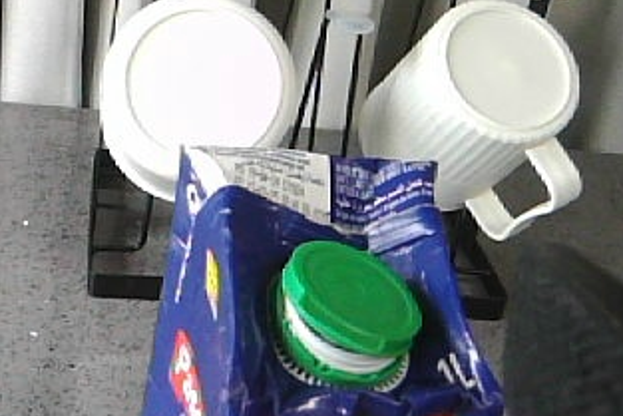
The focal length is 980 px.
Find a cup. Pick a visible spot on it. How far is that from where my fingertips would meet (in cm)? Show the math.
Where the fingertips would meet: at (246, 358), depth ≈ 11.6 cm
Cup: at (478, 100), depth ≈ 44.8 cm
Ahead = object depth − fingertip depth = 44.8 − 11.6 = 33.2 cm
Right of the fingertips ≈ 10.5 cm
Down from the fingertips ≈ -2.3 cm
Straight-line distance = √(ahead² + right² + down²) = √(33.2² + 10.5² + (-2.3)²) = 34.9 cm
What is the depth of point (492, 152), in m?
0.453
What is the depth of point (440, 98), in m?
0.452
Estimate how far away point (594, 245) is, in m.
0.616
